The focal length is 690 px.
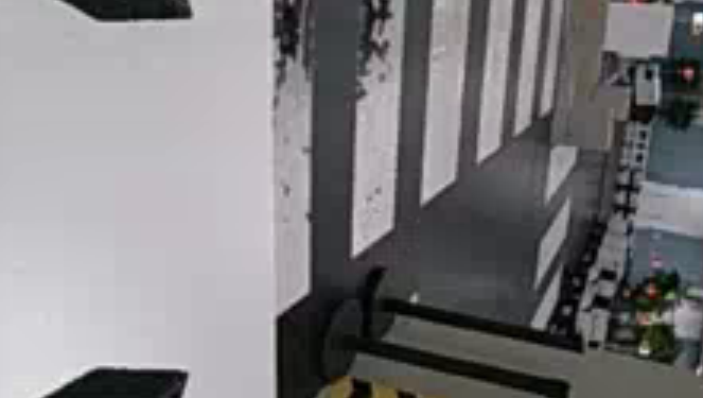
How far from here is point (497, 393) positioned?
2.623 meters

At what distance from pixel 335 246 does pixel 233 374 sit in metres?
1.924

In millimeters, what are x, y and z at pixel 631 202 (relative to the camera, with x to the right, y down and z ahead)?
(5805, 65, 13713)

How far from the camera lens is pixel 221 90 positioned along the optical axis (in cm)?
55.2

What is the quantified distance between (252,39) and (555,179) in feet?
22.864

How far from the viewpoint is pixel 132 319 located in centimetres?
50.7

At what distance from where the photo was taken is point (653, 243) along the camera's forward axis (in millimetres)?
13762

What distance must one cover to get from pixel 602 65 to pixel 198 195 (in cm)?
890.7

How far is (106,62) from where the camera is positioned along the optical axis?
44.7 centimetres

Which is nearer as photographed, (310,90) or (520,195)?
(310,90)

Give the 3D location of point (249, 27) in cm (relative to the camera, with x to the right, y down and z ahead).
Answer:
(-8.0, -14.0, 57.1)

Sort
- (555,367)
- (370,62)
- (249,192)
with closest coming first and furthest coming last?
(249,192), (370,62), (555,367)

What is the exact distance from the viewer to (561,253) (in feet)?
28.056

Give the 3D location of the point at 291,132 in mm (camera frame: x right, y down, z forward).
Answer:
(-176, -205, 2143)

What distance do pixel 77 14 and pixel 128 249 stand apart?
160 mm

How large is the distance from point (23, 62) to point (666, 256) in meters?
14.919

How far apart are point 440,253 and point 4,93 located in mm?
3507

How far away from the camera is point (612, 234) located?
1249.7 centimetres

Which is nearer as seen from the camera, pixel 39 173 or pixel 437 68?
pixel 39 173

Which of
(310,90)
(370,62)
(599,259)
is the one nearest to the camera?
(310,90)

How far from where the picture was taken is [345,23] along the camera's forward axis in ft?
7.645

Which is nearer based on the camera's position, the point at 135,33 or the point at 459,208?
the point at 135,33

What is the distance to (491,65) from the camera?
13.440 ft
